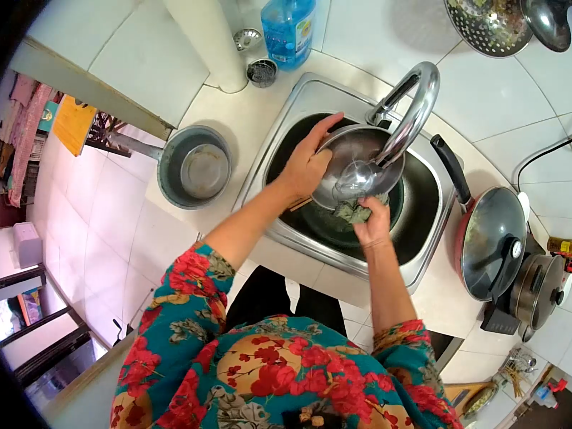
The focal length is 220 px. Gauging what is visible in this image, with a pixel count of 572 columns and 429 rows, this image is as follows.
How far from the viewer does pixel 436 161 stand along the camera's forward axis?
45.2 cm

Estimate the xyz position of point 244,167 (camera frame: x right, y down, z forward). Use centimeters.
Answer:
(-9.3, -10.3, 47.5)

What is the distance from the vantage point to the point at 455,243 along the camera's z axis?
41.7 centimetres

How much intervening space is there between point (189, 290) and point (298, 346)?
0.151 meters

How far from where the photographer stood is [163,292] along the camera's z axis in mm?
230

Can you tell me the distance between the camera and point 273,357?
0.205 meters

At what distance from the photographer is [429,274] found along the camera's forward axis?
45.9cm

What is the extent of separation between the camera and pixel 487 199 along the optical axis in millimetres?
410

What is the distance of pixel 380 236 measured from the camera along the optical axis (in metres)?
0.365

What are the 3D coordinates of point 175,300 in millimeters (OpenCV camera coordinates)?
(-133, 100, 222)

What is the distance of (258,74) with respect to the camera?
0.413 metres

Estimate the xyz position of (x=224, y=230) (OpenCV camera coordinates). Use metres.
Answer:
(-0.080, 0.021, 0.276)

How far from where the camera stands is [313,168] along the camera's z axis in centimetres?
28.0

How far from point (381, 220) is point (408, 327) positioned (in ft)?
0.624
